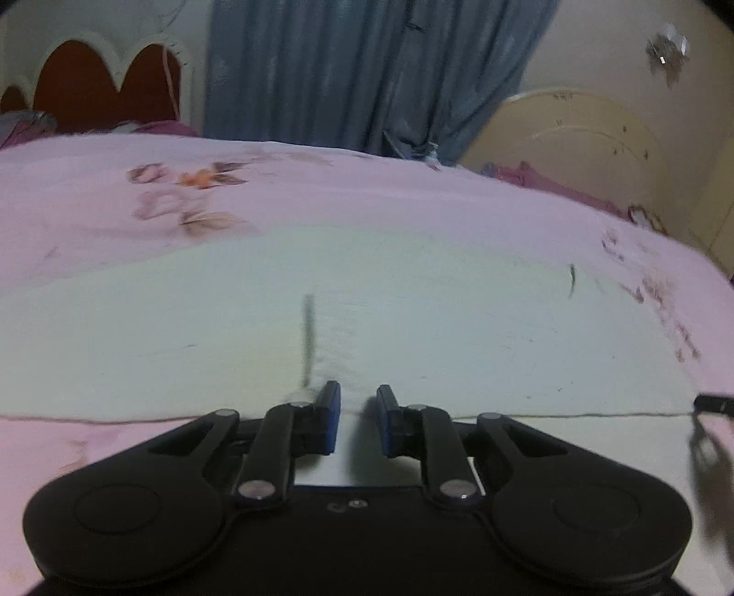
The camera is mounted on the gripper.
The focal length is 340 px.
- What is the Euclidean distance between the spot at (275, 324) and the spot at (603, 135)? [inches]
- 74.0 inches
- Camera distance of the pale cloth at (367, 321)? [inches]
It may not be in the frame, in which case answer "unknown".
- 7.2 inches
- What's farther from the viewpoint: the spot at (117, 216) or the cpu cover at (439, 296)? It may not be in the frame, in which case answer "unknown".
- unknown
